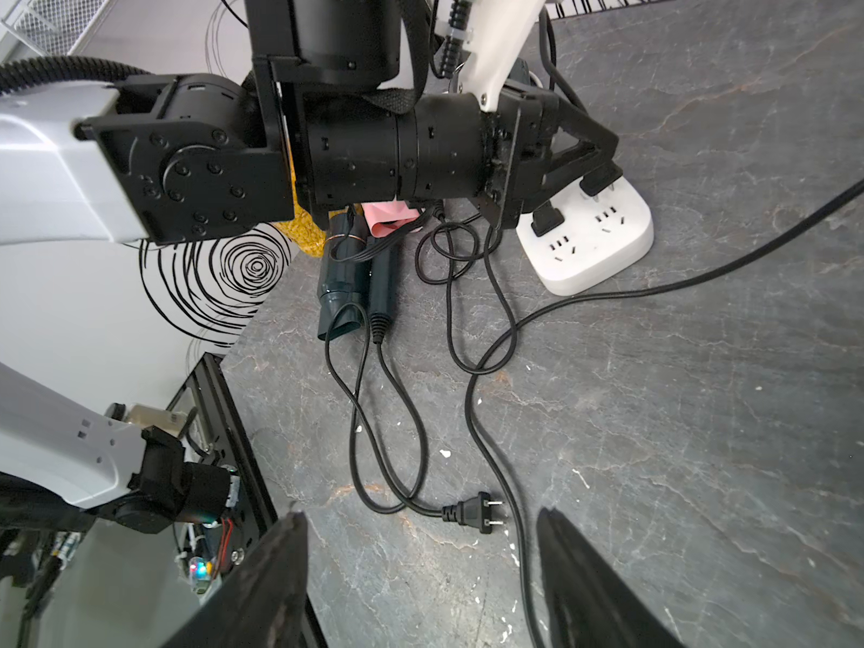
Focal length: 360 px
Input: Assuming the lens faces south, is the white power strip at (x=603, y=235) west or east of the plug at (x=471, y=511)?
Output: west
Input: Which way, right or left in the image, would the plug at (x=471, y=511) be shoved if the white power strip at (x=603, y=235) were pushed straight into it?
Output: left
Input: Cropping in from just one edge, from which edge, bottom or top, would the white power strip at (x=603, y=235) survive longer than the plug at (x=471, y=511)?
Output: bottom
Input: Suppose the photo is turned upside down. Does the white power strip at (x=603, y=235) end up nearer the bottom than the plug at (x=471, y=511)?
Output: yes
